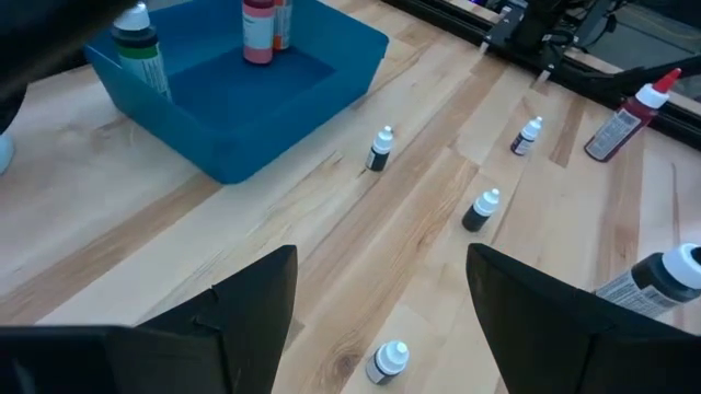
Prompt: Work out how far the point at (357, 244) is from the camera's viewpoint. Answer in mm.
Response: 301

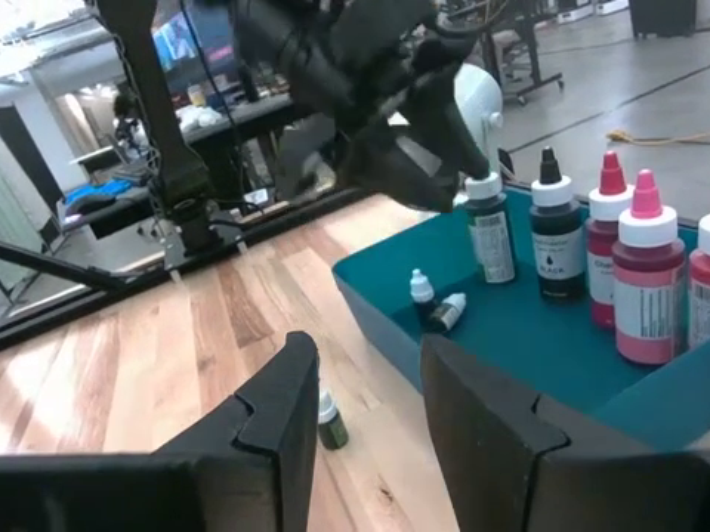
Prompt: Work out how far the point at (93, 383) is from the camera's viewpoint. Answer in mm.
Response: 493

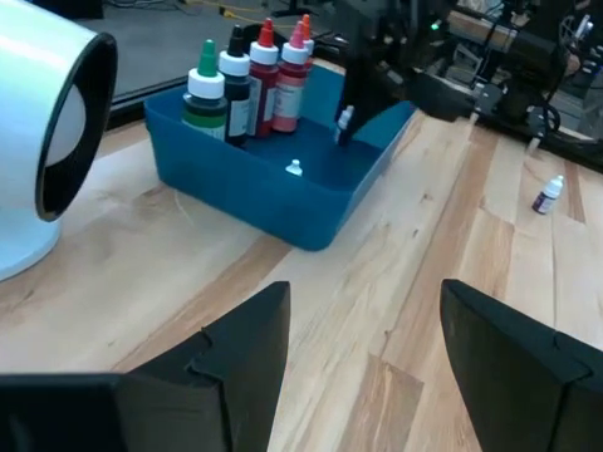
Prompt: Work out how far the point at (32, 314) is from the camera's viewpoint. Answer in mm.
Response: 248

